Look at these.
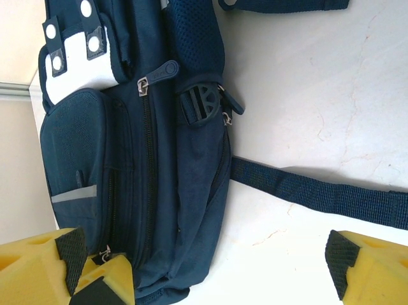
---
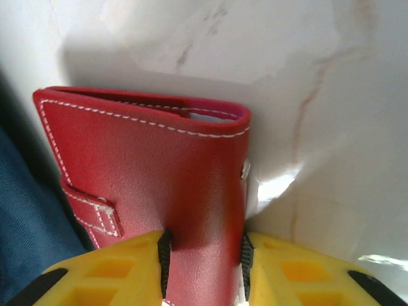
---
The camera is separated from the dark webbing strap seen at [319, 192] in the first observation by 19.3 cm.
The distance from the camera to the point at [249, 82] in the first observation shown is 23.3 cm.
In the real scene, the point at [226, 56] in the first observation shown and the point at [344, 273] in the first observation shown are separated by 21.5 cm, point to point.
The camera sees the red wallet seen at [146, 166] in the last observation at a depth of 7.9 cm.
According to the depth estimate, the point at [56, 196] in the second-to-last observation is 28.5 cm from the camera.
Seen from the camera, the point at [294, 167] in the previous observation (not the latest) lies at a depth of 21.2 cm.
